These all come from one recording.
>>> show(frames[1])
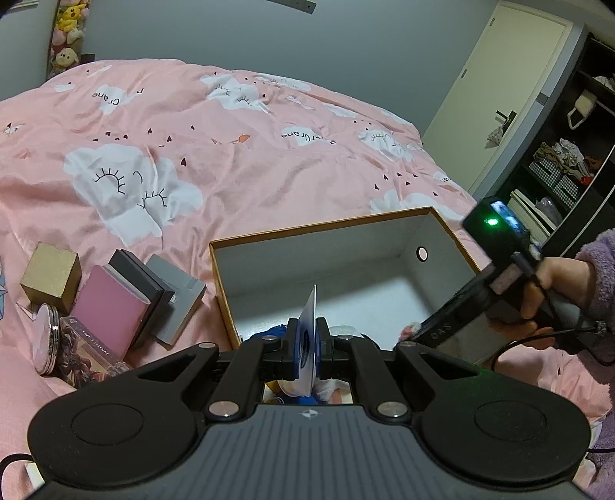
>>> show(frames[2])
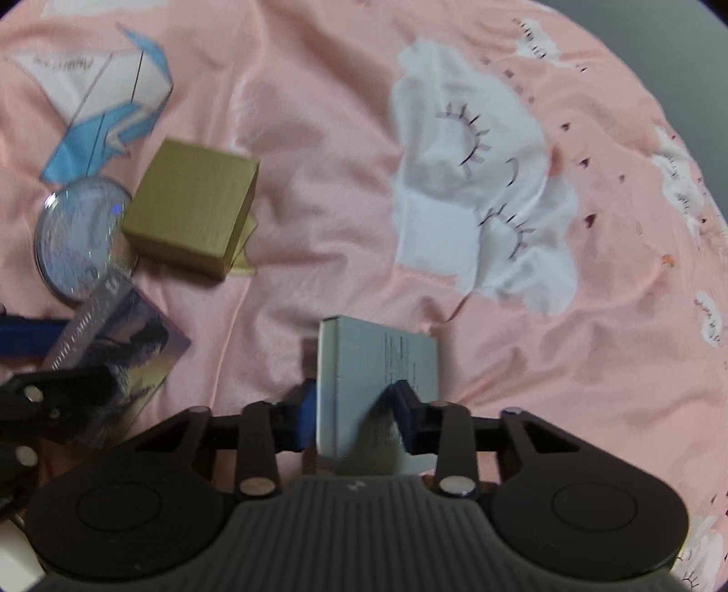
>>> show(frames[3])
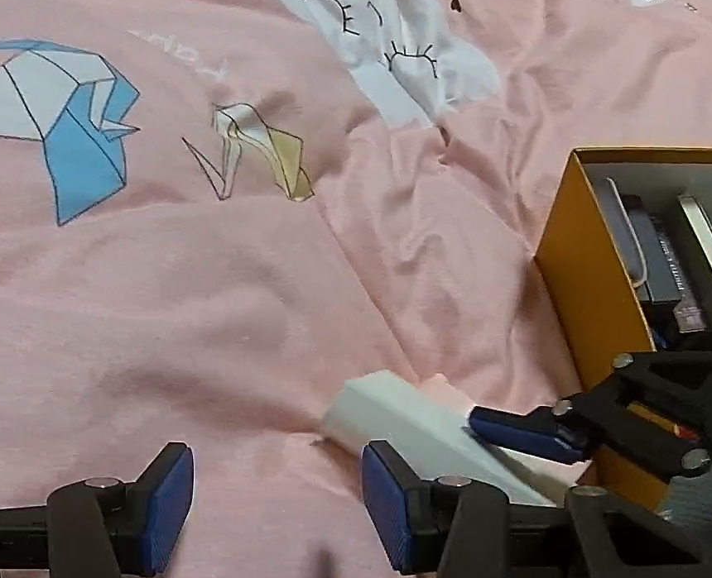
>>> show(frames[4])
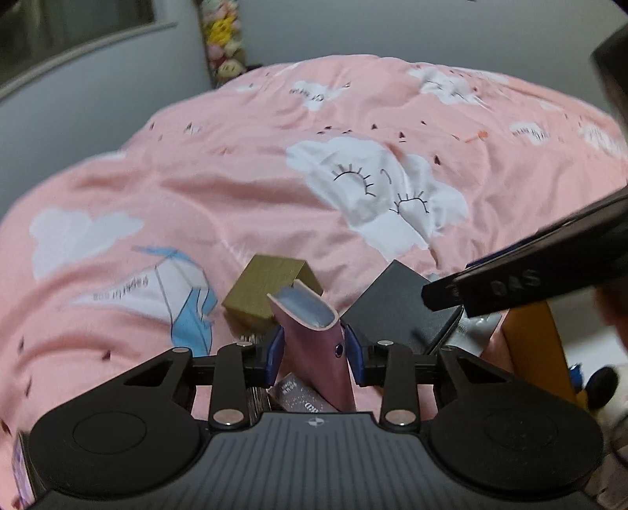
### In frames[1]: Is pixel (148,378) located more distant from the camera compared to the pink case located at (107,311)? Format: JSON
{"estimate": false}

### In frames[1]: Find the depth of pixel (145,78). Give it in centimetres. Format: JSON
{"estimate_cm": 56.7}

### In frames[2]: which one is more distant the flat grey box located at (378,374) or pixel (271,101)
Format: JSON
{"estimate": "pixel (271,101)"}

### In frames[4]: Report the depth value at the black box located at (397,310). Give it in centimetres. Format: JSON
{"estimate_cm": 20.4}

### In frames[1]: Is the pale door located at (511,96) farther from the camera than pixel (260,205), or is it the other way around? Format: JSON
{"estimate": "pale door located at (511,96)"}

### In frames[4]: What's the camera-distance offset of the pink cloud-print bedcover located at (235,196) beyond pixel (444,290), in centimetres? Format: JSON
{"estimate_cm": 16.4}

